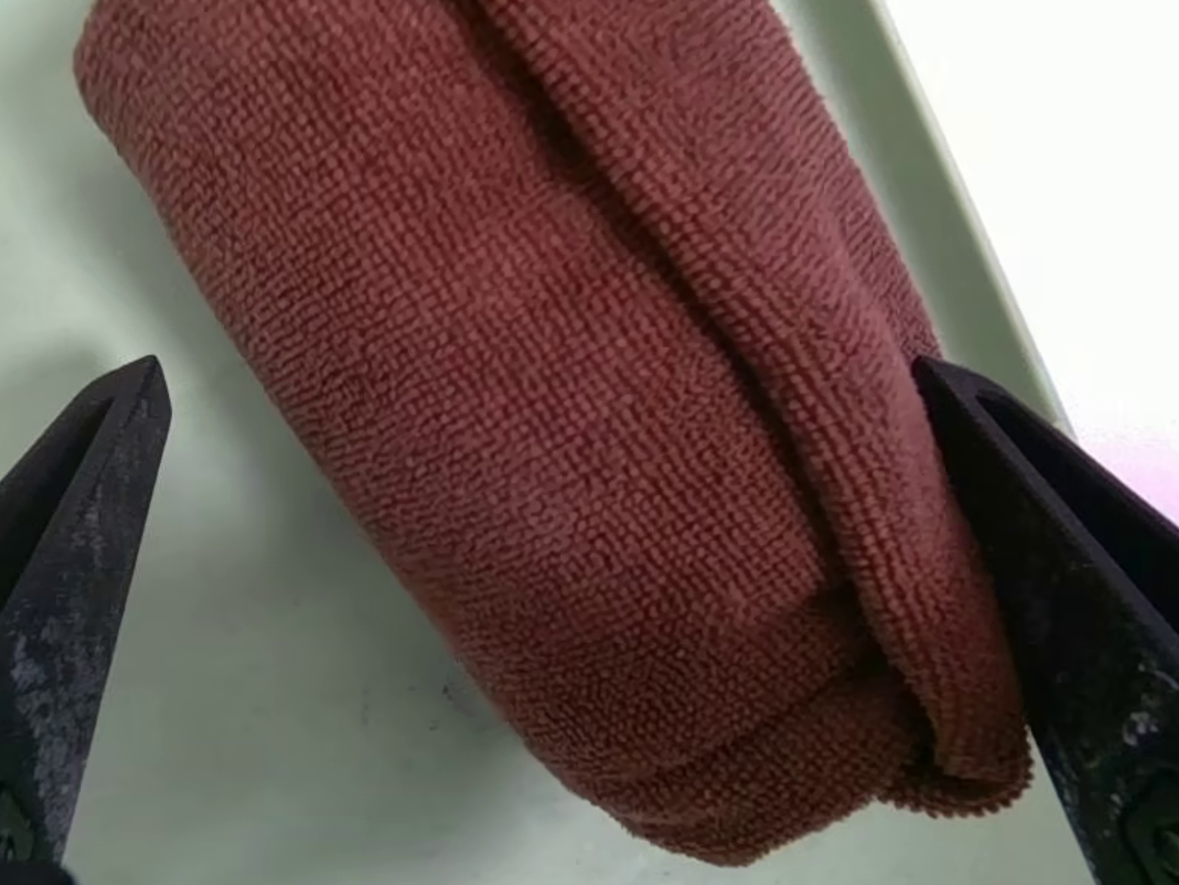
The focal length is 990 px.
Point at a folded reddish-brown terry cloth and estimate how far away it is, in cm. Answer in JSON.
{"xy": [550, 367], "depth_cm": 10.3}
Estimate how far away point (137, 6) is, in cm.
10.7
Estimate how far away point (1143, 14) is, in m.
0.182
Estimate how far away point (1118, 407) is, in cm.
17.5
